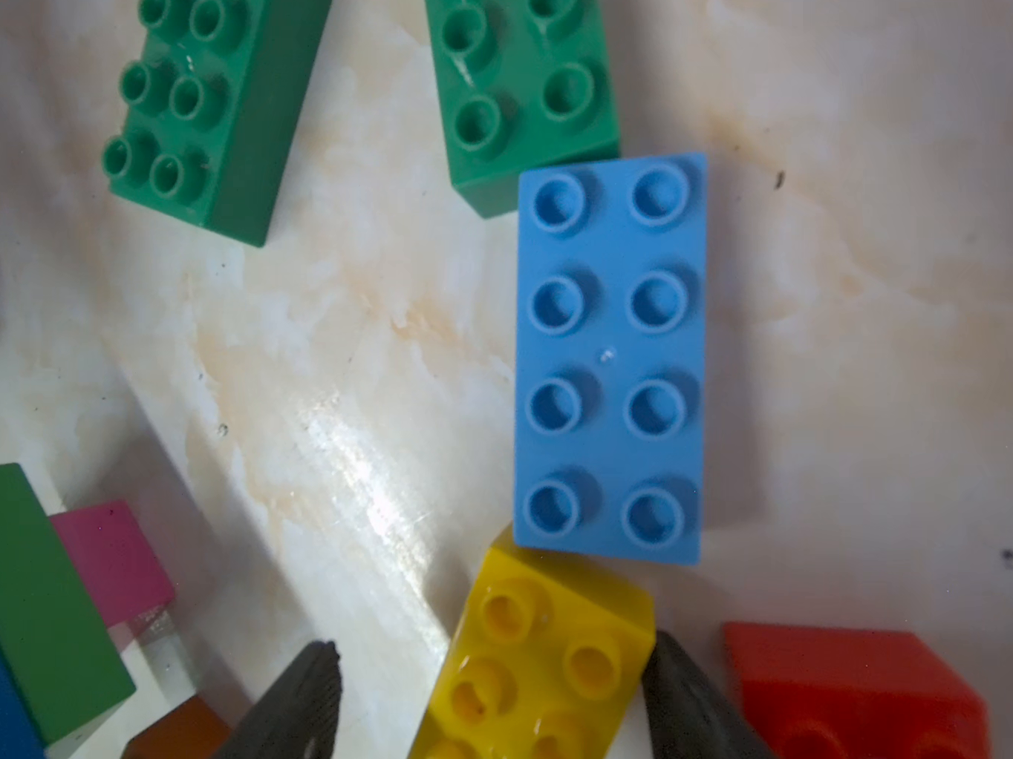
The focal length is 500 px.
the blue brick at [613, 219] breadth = 32 millimetres
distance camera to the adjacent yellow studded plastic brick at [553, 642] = 89 millimetres
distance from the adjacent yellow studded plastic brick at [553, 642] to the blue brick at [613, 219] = 71 millimetres
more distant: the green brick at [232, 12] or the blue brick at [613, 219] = the green brick
